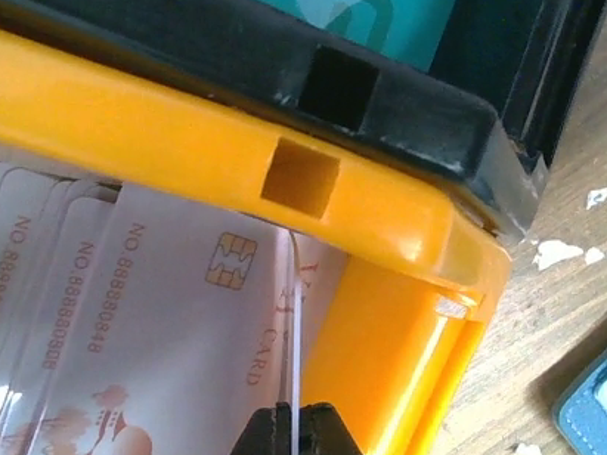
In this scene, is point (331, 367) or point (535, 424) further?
point (535, 424)

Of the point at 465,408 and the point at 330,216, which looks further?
the point at 465,408

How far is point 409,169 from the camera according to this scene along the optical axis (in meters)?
0.061

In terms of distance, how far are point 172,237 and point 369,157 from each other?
65mm

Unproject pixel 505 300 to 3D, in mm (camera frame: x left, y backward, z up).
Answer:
(-54, -154, -19)

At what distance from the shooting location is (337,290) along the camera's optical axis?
125mm

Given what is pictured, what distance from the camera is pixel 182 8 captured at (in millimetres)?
53

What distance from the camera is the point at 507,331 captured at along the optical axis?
0.511 feet

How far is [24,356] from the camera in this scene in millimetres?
112

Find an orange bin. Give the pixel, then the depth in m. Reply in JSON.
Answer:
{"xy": [117, 120], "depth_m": 0.054}

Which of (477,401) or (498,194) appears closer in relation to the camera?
(498,194)

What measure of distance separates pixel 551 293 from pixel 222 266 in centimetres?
9.2

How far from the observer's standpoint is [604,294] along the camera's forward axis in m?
0.160

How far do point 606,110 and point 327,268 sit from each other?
89mm

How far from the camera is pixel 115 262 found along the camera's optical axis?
113mm

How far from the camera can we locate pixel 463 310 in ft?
0.338

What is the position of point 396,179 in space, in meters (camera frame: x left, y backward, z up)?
(-0.010, -0.062, 0.005)

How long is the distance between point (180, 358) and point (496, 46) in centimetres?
8.6
